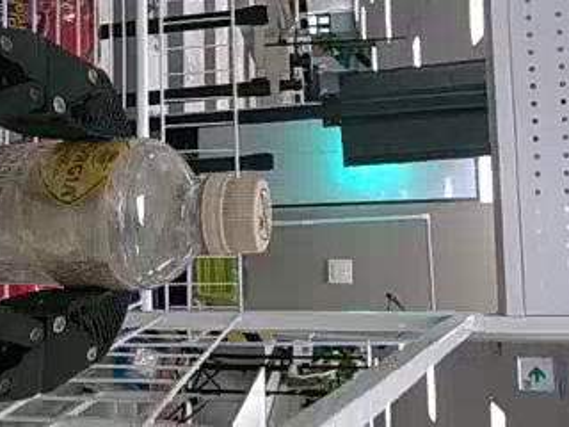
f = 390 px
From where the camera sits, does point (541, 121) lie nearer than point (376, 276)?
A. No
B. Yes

B

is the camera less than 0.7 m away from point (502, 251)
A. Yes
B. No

A

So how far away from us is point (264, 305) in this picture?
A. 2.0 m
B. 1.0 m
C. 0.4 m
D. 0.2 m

A

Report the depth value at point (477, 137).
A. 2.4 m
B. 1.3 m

B

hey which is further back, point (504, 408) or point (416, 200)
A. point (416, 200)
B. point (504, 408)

B

